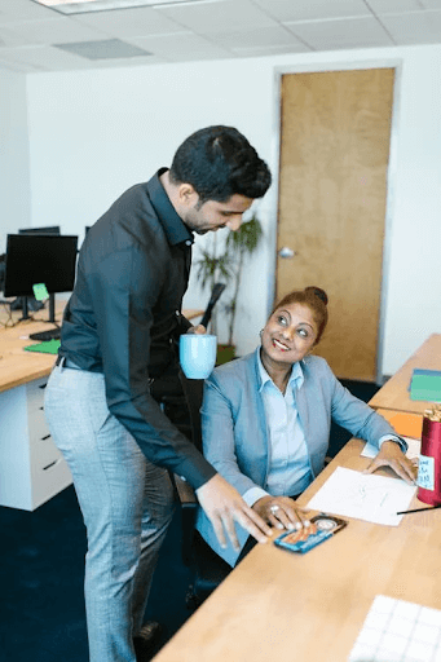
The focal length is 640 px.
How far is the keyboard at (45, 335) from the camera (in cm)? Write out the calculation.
Opposite edges: (30, 339), (60, 330)
Actual span: about 17.5 cm
Span in the image = sqrt((60 - 30)^2 + (339 - 330)^2) = 31 px
Depth = focal length * actual span / span in the image = 640 * 17.5 / 31 = 361.3 cm
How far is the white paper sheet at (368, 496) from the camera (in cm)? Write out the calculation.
Opposite edges: (320, 488), (409, 506)
Actual span: about 22.5 cm
Span in the image = sqrt((409 - 320)^2 + (506 - 488)^2) = 91 px
Depth = focal length * actual span / span in the image = 640 * 22.5 / 91 = 158.2 cm
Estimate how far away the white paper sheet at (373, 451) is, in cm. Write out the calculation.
Opposite edges: (363, 448), (420, 448)
Actual span: about 16.9 cm
Span in the image = 420 - 363 = 57 px
Depth = focal length * actual span / span in the image = 640 * 16.9 / 57 = 189.8 cm
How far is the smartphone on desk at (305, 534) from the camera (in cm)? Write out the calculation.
Opposite edges: (281, 549), (338, 517)
Actual span: about 13.9 cm
Span in the image = sqrt((338 - 281)^2 + (549 - 517)^2) = 65 px
Depth = focal length * actual span / span in the image = 640 * 13.9 / 65 = 136.9 cm
